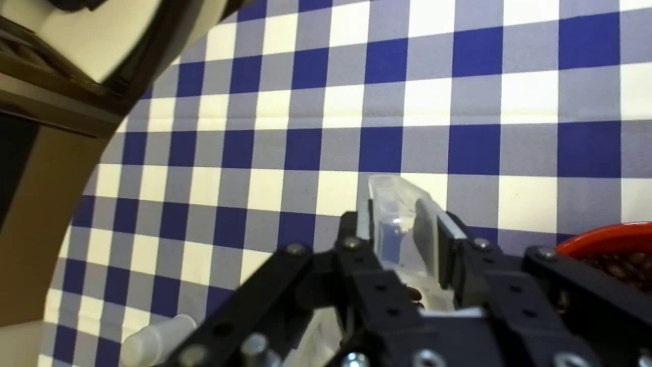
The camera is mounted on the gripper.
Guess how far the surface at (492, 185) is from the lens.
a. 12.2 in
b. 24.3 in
a.
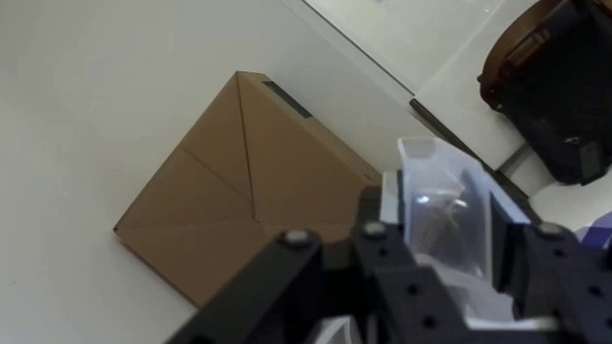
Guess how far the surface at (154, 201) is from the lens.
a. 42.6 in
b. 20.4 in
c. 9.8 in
a.
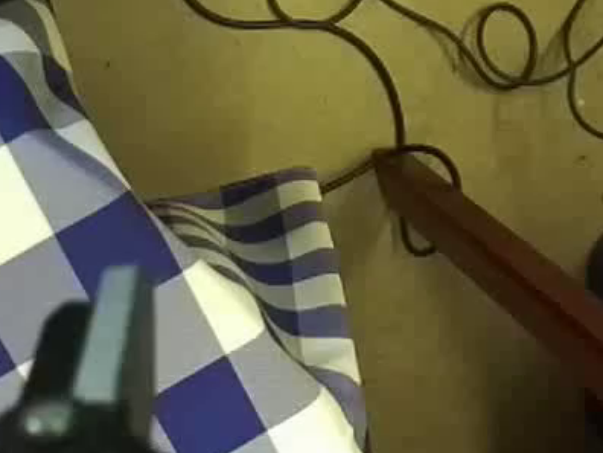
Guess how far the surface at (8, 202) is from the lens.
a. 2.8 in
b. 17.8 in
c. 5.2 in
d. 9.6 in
b.
